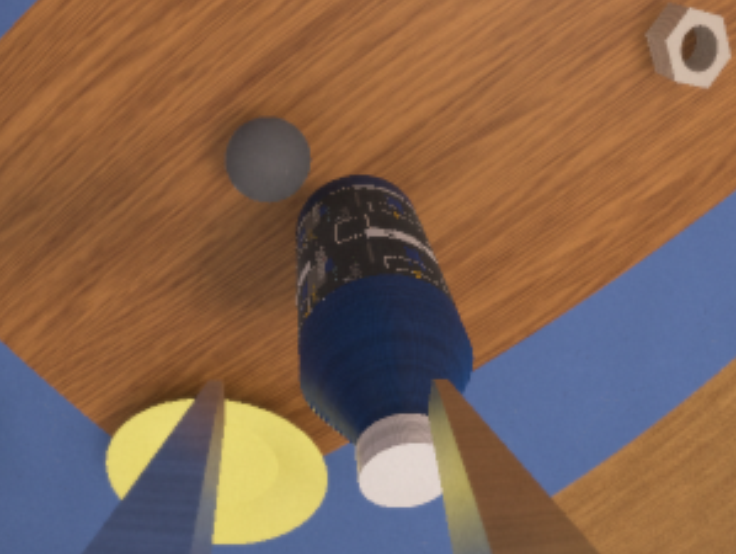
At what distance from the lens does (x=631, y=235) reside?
0.35 meters

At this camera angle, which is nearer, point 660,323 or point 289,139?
point 289,139

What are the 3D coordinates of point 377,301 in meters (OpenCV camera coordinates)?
(0.003, 0.008, 0.213)

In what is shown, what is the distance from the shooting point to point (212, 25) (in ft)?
0.88

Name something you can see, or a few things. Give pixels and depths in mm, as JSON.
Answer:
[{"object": "ball", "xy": [267, 158], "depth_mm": 264}, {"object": "plate", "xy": [252, 473], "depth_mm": 409}, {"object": "bottle", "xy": [375, 333], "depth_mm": 208}, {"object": "nut", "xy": [705, 48], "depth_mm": 289}]

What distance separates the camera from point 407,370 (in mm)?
202

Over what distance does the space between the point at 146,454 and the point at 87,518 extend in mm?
110

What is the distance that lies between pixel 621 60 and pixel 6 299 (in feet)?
1.21

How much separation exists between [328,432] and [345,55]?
236mm

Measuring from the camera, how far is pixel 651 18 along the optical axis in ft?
0.94

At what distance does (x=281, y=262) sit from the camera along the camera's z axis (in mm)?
334

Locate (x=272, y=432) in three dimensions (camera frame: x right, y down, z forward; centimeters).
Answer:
(-5.8, 9.7, 38.0)

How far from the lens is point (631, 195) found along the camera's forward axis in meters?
0.34

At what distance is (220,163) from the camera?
302 mm

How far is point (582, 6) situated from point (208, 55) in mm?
185

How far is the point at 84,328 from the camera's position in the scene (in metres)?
0.34
